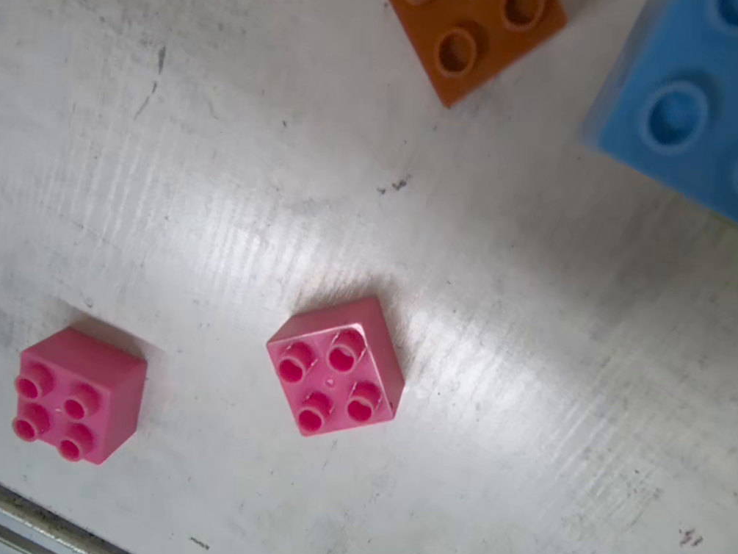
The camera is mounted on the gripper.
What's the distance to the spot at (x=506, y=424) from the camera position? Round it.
About 0.16 m.
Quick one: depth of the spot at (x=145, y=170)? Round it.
About 0.16 m.
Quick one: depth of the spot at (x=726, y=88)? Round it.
About 0.07 m.
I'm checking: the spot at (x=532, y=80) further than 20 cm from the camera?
No.
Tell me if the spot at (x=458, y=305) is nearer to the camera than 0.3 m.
Yes.
